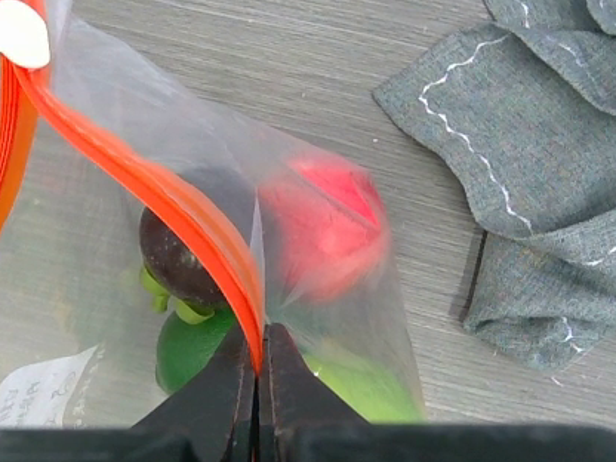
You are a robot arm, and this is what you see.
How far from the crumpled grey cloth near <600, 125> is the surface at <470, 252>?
Roughly 103 mm in a straight line.
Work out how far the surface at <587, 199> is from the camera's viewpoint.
341 mm or so.
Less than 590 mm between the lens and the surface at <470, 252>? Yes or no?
yes
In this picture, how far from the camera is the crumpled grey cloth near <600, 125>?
About 351 mm from the camera.
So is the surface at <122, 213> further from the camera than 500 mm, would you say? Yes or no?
no
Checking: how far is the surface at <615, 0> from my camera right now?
About 378 mm from the camera.
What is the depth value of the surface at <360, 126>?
Roughly 373 mm from the viewpoint.
